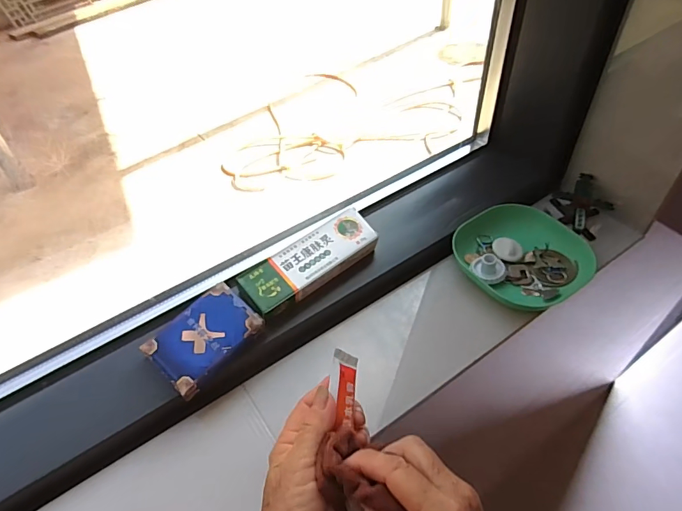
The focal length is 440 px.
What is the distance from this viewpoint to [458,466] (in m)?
1.48

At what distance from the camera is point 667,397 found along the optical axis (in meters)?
1.36

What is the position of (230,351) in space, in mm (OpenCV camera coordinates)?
(-97, 83, 380)

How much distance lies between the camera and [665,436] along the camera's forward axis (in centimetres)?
121.3

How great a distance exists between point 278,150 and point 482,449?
2.06 meters

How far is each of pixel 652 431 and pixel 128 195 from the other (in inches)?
105.91

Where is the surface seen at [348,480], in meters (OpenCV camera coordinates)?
(0.004, 0.138, 0.270)

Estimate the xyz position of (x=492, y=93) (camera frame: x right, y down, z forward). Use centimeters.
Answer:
(17.5, -18.8, 52.7)

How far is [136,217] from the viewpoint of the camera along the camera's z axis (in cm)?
250.1

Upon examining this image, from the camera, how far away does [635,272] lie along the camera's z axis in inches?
52.79

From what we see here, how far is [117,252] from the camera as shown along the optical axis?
7.657ft

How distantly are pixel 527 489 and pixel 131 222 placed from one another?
2279 millimetres

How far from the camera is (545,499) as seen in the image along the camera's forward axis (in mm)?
1354

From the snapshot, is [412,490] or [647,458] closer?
[412,490]

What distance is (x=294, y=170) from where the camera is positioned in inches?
105.44

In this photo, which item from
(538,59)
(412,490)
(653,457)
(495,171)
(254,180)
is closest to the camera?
(412,490)

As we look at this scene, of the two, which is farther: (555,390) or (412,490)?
(555,390)

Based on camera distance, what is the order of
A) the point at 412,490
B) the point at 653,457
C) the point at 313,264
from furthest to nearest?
the point at 653,457 → the point at 313,264 → the point at 412,490

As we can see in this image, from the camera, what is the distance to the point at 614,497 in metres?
1.25

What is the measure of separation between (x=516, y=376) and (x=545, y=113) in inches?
46.10

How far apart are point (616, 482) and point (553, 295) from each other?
3.741 feet

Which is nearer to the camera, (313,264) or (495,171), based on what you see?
(313,264)

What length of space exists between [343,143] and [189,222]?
41.14 inches
